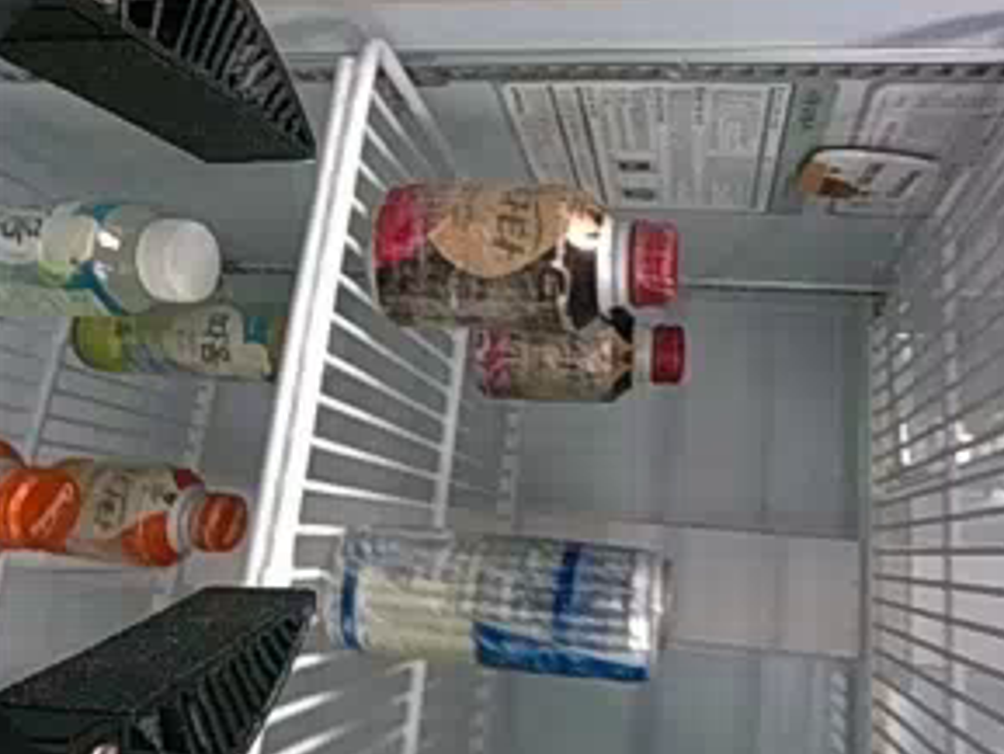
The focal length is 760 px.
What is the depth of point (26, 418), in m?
0.48
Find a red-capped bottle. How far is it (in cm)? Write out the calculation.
Position in the image: (154, 519)
Edges: (145, 565), (153, 468)
Size in pixels = sqrt((153 - 145)**2 + (565 - 468)**2) = 97 px
True size ~ 6.0 cm
Distance from the camera = focal length * true size / size in pixels = 760 * 6.0 / 97 = 47.0 cm
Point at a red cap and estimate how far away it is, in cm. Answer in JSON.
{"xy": [654, 234], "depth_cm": 31.8}
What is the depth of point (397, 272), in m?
0.32
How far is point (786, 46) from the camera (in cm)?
32.2
